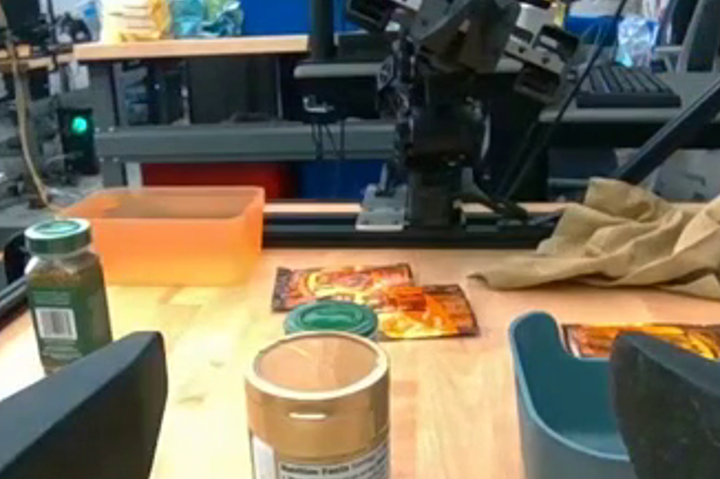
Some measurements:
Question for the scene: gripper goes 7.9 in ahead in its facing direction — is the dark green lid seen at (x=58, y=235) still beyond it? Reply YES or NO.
YES
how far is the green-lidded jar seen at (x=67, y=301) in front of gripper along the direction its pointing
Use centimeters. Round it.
36 cm
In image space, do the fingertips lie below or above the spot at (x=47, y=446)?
Above
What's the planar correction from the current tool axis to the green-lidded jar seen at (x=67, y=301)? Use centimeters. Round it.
Left by 19 cm; down by 15 cm
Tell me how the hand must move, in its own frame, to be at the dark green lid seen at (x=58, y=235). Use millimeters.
Left by 192 mm; down by 103 mm; forward by 367 mm
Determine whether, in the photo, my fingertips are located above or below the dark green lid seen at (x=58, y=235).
Below
